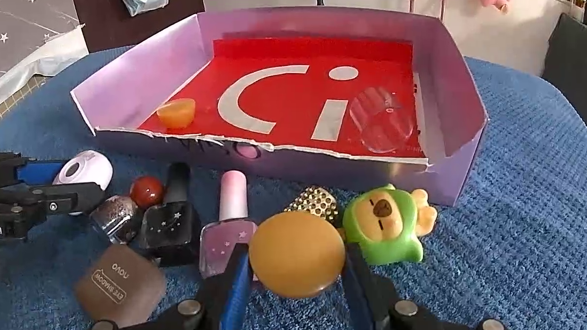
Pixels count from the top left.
How much is the width of the orange disc seen at column 296, row 250? In inches, please.
That'd be about 1.5 inches.

Okay, the orange disc seen at column 296, row 250 versus the black bottle seen at column 168, row 237: which one's closer to the camera?
The closer one is the orange disc.

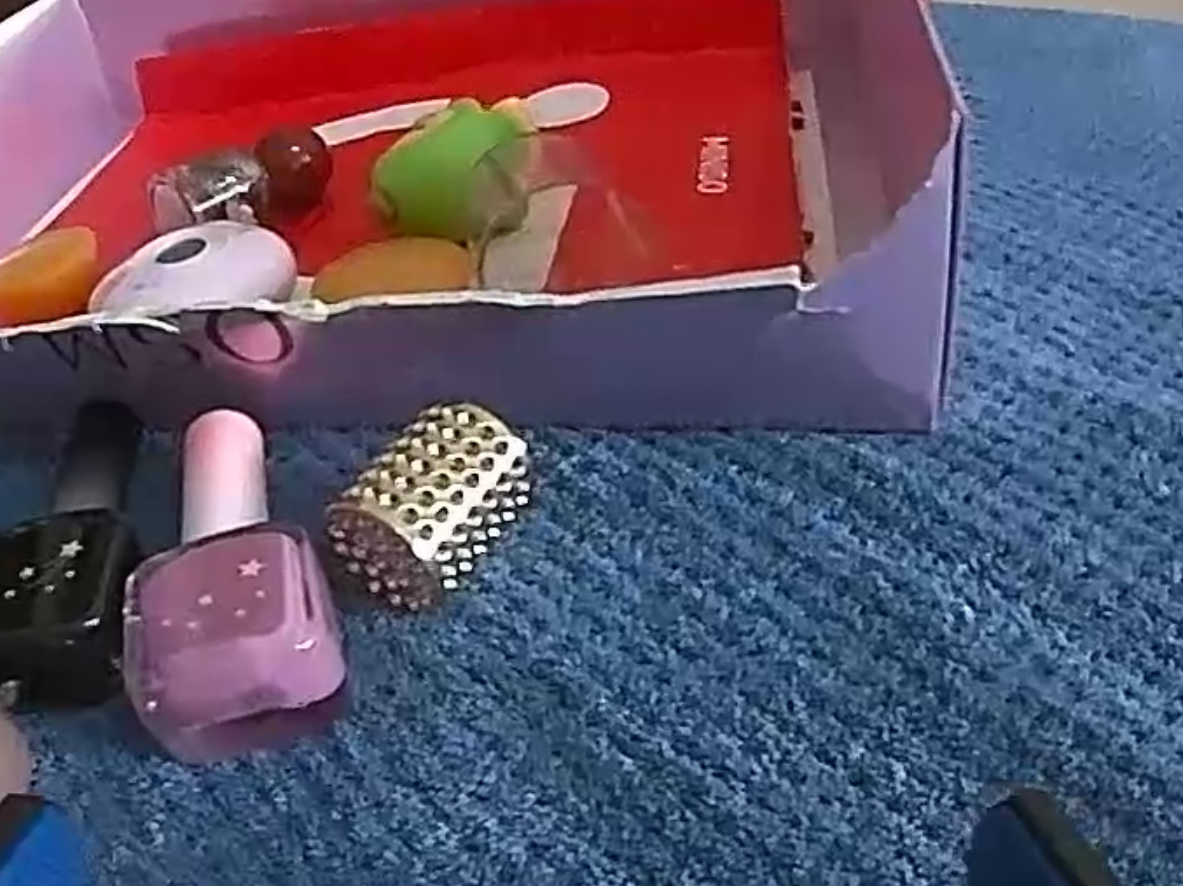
How much is the width of the studded metal cylinder seen at column 409, row 533? In inches, please.
That'd be about 1.0 inches.

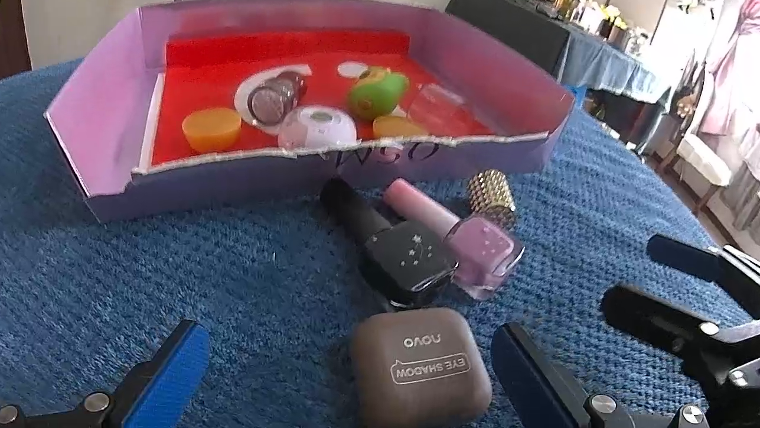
How much is the width of the green toy seen at column 378, row 90? In inches, please.
That'd be about 1.3 inches.

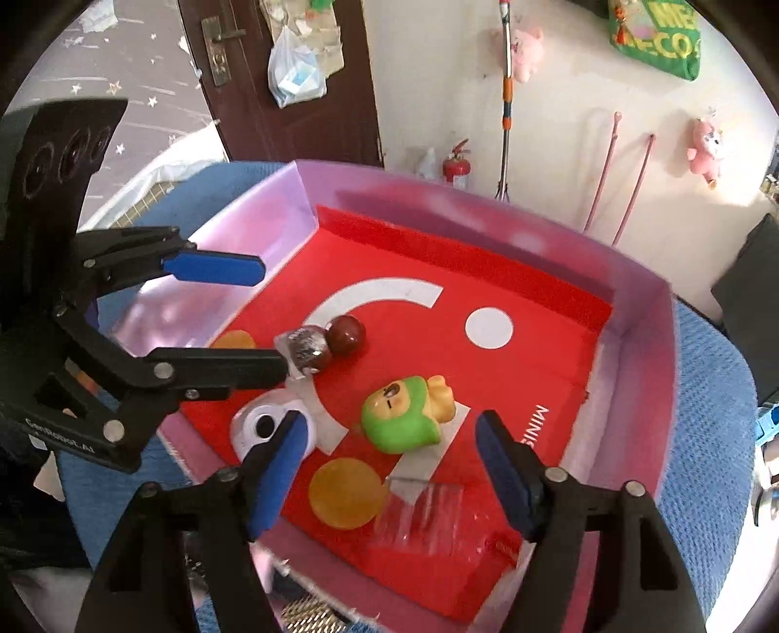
How much is the width of the dark red ball seen at column 344, row 335? In inches, please.
That'd be about 1.0 inches.

